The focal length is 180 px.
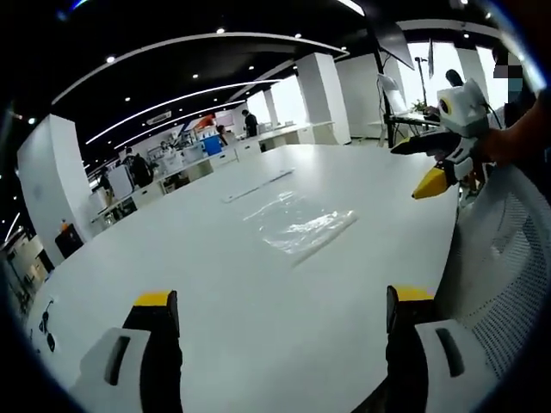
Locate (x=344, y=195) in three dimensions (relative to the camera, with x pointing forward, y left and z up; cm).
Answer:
(42.8, -15.7, 3.1)

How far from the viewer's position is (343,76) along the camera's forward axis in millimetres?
3862

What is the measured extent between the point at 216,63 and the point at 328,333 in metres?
5.076

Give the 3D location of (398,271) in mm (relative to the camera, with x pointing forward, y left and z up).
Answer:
(199, -159, -86)

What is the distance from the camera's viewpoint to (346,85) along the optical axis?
13.023 ft

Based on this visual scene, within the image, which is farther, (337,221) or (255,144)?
(255,144)

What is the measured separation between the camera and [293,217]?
1.306 ft

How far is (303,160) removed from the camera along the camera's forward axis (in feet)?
2.744

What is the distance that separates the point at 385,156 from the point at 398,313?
2.449ft

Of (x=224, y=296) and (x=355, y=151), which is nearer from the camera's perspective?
(x=224, y=296)

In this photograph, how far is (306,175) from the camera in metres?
0.630

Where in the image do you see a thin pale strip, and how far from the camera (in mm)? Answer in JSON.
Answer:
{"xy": [258, 183], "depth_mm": 659}

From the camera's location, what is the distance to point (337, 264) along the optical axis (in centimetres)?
24.8

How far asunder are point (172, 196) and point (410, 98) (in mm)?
4846

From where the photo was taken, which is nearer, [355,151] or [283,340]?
[283,340]

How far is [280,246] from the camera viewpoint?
1.045 ft

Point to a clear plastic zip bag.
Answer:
(299, 225)

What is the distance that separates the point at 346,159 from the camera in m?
0.707

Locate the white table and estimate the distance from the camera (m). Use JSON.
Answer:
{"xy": [215, 284], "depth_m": 0.263}

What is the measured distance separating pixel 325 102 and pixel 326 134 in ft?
3.062
